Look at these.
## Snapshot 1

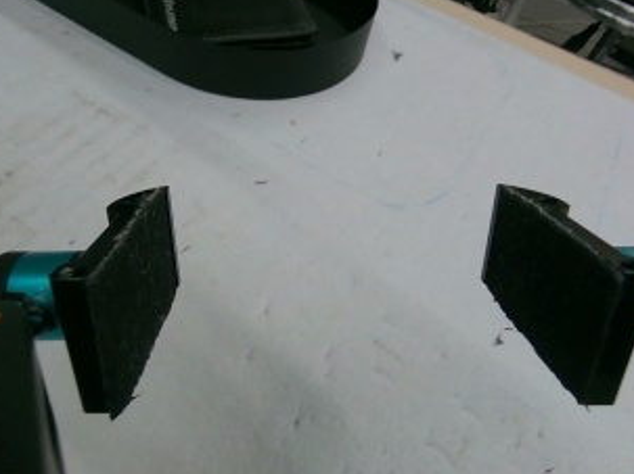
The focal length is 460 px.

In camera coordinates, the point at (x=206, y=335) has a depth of 0.162 meters.
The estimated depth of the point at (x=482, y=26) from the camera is 0.366 meters.
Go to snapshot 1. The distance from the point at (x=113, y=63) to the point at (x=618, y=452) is 0.290 meters.
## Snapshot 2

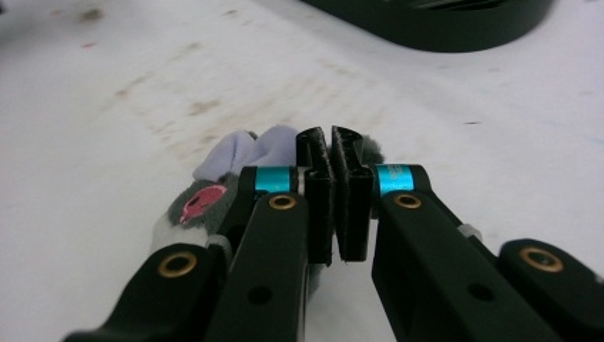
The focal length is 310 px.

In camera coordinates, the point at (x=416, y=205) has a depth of 0.074 meters.
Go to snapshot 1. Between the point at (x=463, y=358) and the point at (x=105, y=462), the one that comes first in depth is the point at (x=105, y=462).
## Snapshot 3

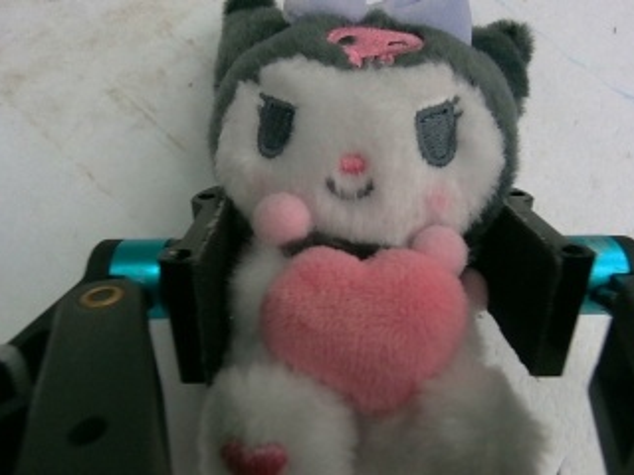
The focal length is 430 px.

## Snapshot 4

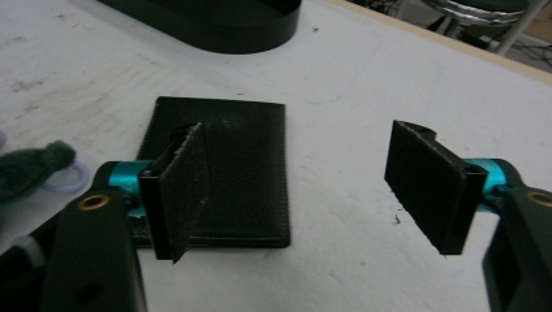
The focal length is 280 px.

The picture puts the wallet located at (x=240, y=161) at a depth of 0.188 meters.
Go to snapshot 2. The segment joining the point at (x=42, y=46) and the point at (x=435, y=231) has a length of 0.387 meters.
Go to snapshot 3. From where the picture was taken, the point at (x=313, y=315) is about 0.070 meters away.
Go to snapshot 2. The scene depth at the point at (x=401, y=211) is 0.072 meters.
